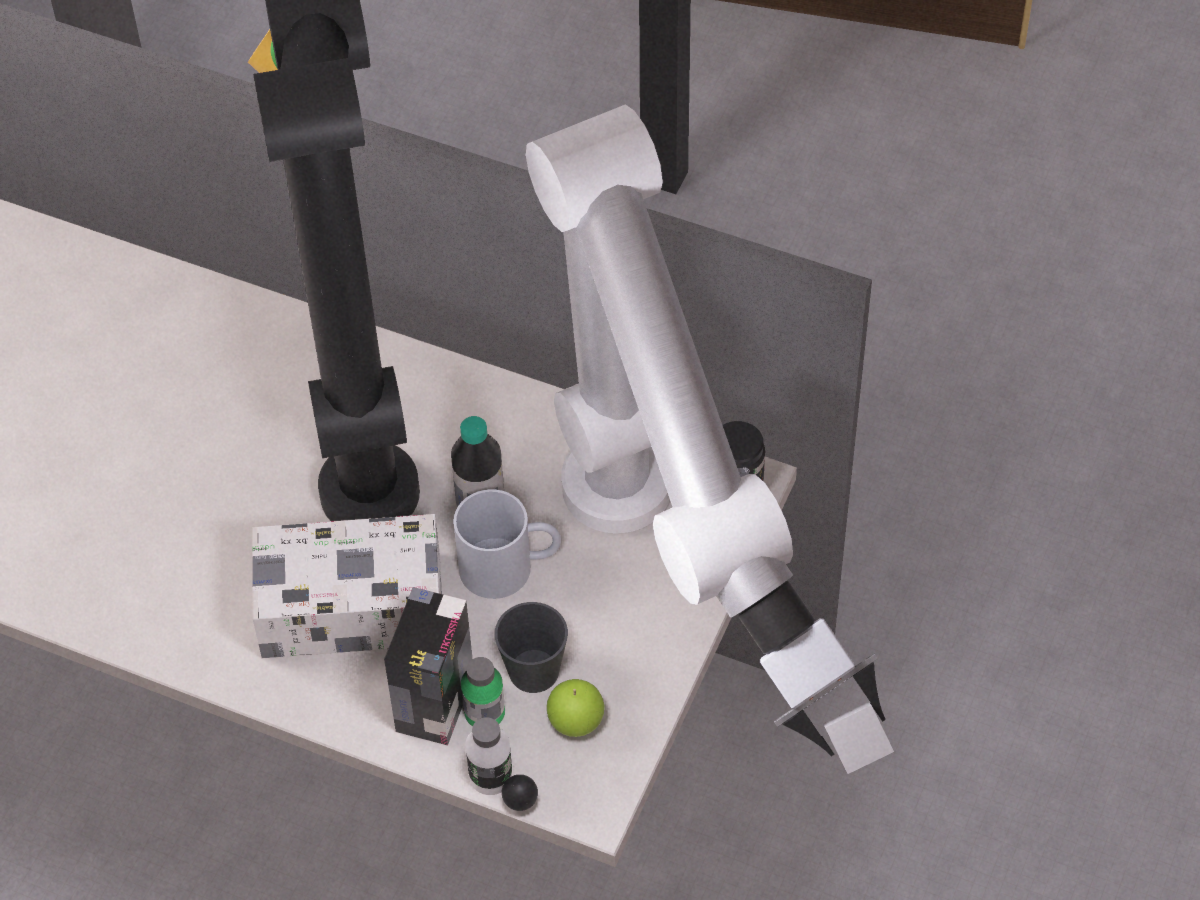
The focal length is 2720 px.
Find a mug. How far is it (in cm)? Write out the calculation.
Position in the image: (496, 543)
Opposite edges: (458, 507), (528, 575)
Size in pixels = √((528 − 458)² + (575 − 507)²) = 98 px
Actual size ≈ 11.3 cm
Distance from the camera = focal length × actual size / size in pixels = 2720 × 11.3 / 98 = 313.6 cm
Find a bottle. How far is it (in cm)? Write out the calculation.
Position in the image: (475, 460)
Opposite edges: (452, 463), (501, 457)
Size in pixels = √((501 − 452)² + (463 − 457)²) = 49 px
Actual size ≈ 5.5 cm
Distance from the camera = focal length × actual size / size in pixels = 2720 × 5.5 / 49 = 305.3 cm
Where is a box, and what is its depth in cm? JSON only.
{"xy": [428, 665], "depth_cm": 289.2}
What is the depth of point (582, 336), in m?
2.95
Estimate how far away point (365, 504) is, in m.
3.16
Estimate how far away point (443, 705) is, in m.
2.95
